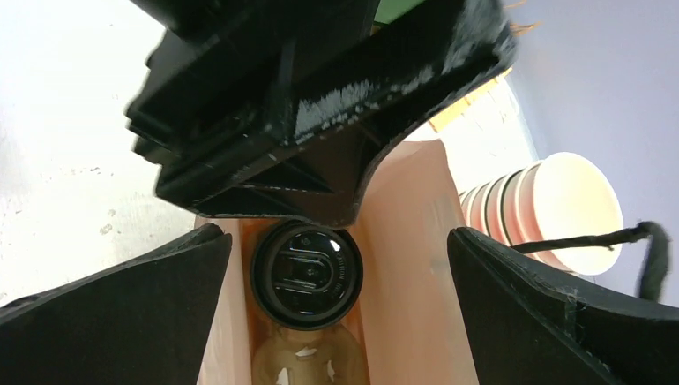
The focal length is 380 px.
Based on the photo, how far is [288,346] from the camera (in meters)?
0.399

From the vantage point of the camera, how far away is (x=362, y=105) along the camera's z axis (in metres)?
0.083

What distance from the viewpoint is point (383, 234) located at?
301mm

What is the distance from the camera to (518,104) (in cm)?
62.4

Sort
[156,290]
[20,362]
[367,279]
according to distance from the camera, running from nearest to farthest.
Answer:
[20,362] < [156,290] < [367,279]

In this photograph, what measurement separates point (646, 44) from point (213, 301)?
57.5 cm

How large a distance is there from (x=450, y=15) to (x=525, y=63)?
2.118 feet

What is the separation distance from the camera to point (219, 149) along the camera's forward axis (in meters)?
0.095

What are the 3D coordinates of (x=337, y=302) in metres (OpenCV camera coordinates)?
(-0.001, 0.083, 0.291)

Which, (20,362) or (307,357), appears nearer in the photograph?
(20,362)

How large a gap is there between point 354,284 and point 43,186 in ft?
1.028

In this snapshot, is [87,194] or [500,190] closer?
[500,190]

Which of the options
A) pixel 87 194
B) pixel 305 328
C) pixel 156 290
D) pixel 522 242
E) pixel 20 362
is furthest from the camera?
pixel 87 194

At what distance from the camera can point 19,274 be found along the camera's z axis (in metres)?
0.344

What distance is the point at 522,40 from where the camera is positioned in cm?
61.6

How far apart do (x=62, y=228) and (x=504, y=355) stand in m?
0.404

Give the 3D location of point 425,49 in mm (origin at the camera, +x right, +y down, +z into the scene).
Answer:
(16, -27, 72)

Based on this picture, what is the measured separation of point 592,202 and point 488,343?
0.726 feet

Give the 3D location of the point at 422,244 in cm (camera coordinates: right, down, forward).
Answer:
(5.6, 3.4, 25.5)

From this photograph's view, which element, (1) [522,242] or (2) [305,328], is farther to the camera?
(2) [305,328]

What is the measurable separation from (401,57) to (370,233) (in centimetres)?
25.3

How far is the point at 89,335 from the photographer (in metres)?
0.071

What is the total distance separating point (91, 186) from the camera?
0.381m
